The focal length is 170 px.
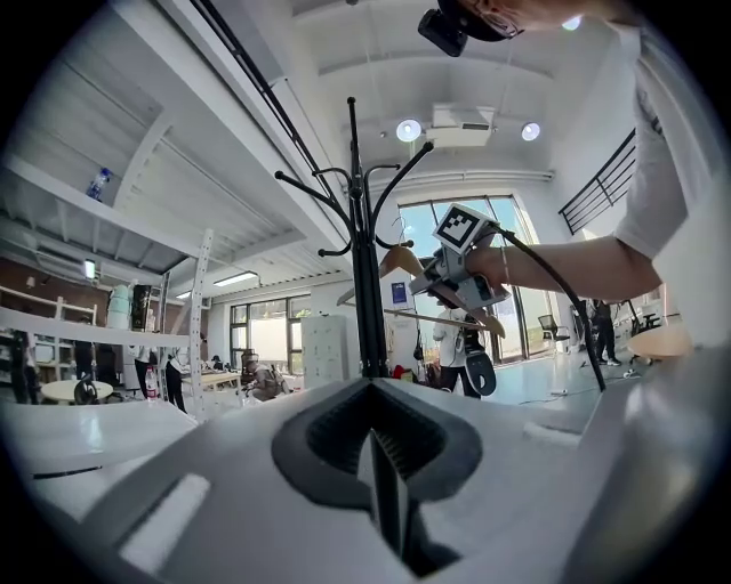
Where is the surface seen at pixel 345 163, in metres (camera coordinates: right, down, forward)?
(-0.553, -3.244, 3.751)

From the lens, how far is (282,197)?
1321 millimetres

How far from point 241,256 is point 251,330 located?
2.679 m

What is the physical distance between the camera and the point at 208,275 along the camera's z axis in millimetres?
2795

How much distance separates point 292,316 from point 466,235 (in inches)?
175.72

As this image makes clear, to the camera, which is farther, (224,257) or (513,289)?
(513,289)

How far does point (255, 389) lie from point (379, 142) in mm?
6060

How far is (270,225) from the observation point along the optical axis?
79.13 inches

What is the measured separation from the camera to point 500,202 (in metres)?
3.788

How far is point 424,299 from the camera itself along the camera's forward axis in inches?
145.64

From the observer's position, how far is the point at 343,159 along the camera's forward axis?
3617mm

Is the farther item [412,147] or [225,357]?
[225,357]

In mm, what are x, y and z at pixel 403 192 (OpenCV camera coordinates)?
(936, -2567, 4027)

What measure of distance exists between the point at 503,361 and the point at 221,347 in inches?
281.09

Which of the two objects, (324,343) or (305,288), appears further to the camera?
(305,288)

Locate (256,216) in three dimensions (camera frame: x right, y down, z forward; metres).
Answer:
(-1.332, -0.909, 1.765)

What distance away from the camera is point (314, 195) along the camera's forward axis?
1.117ft

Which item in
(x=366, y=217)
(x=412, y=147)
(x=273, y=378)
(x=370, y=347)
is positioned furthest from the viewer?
(x=412, y=147)

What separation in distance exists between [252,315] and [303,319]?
200.7 centimetres

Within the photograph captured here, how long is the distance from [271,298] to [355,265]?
4574 mm

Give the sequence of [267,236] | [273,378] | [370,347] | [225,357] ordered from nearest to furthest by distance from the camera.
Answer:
1. [370,347]
2. [267,236]
3. [273,378]
4. [225,357]

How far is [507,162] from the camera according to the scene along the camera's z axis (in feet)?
10.881

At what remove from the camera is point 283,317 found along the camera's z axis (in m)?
4.109
